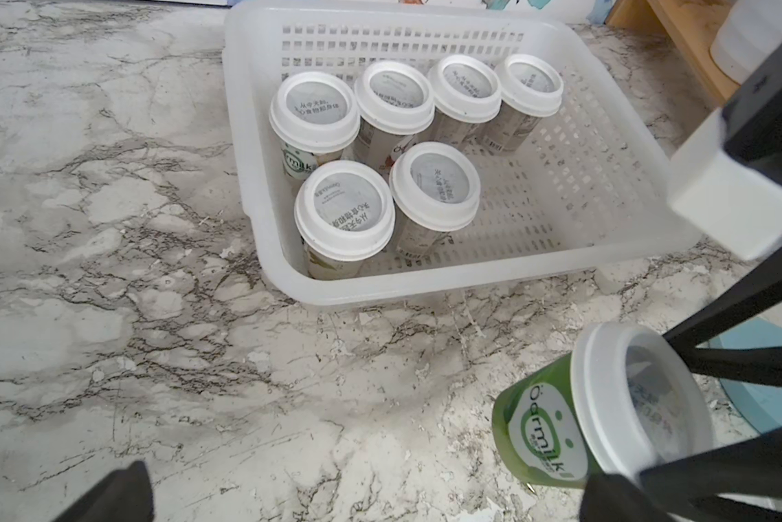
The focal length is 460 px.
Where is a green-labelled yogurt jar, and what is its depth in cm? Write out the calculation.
Location: (554, 432)
Endpoints: (497, 447), (689, 372)
Apparent size = √((689 - 497)² + (447 - 372)²) = 206 px
Real size ≈ 9.1 cm
Distance from the camera = focal length · real size / apparent size = 460 · 9.1 / 206 = 20.3 cm
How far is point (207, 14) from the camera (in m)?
0.525
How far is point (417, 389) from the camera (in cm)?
35.0
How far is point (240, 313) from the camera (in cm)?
35.0
